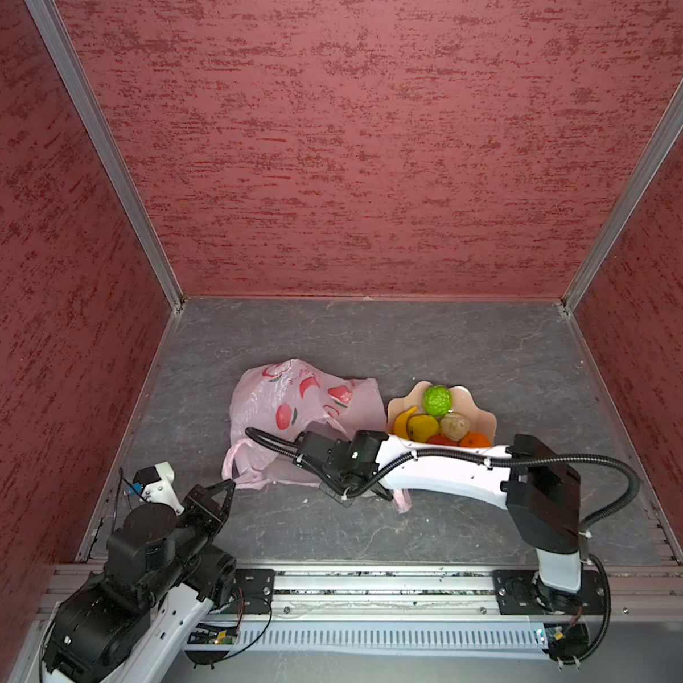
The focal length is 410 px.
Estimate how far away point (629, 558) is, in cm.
81.4
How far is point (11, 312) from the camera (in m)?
0.671
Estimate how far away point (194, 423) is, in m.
0.984
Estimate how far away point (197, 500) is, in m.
0.577
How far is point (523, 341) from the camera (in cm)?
114.4
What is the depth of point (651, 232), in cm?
94.5
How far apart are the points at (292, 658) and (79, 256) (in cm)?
85.1
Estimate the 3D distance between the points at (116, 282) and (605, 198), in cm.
120.1
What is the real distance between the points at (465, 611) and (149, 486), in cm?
58.9
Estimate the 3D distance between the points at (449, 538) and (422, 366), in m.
0.426
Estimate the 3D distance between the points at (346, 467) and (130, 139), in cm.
84.6
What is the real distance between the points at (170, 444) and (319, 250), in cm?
61.0
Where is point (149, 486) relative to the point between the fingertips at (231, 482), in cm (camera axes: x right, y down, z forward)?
-9.2, -2.5, -8.9
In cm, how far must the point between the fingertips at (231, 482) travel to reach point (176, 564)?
16.6
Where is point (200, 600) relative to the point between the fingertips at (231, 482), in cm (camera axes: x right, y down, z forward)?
-3.3, 16.4, -5.2
